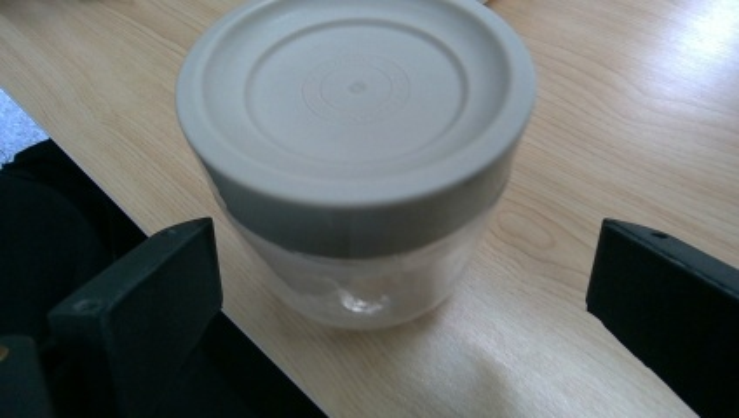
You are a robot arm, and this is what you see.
Between the point at (539, 389) and the point at (680, 86), the object deeper in the scene is the point at (680, 86).
As the crow flies, the point at (668, 303) to the point at (23, 46) is 349 millimetres.
In camera coordinates, the point at (410, 312) has a depth of 139 millimetres.
Relative to the camera, the point at (23, 46) sits at a depth of 242 millimetres.
In terms of distance to the camera, between the point at (668, 303) and the point at (150, 159) the larger belongs to the point at (150, 159).
The point at (720, 164) sits 178 millimetres from the camera.
Measured point to point, the point at (720, 164) and the point at (150, 159) are 274 millimetres apart.
distance from the point at (539, 389) to the point at (410, 312) is roughly 49 millimetres
